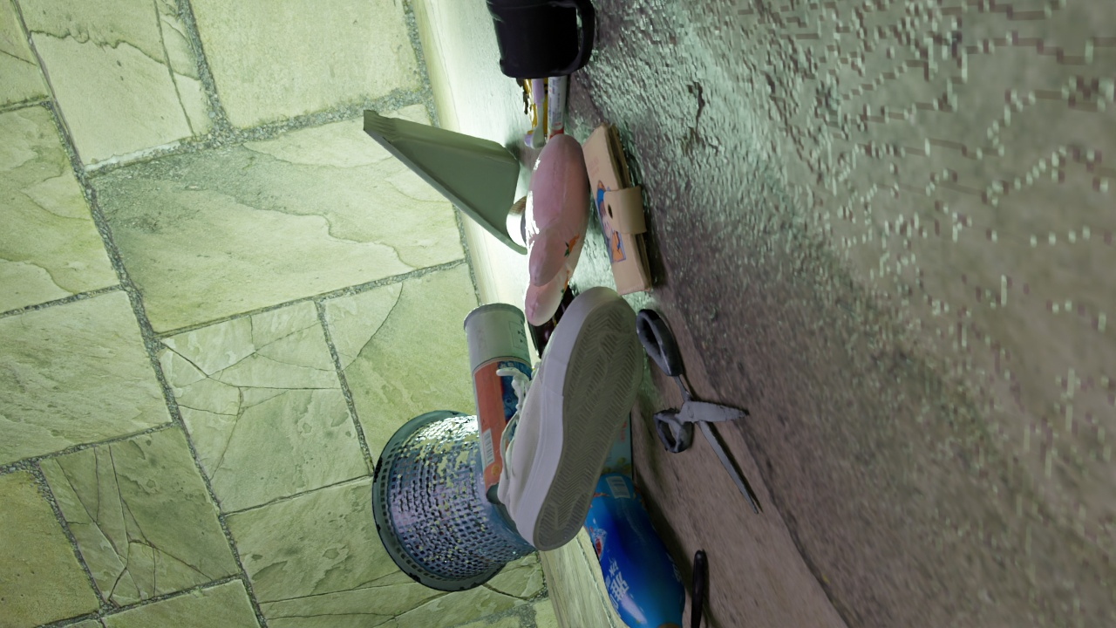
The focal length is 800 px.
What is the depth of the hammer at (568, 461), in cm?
104.0
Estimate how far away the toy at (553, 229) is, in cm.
64.5
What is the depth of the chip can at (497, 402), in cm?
84.3
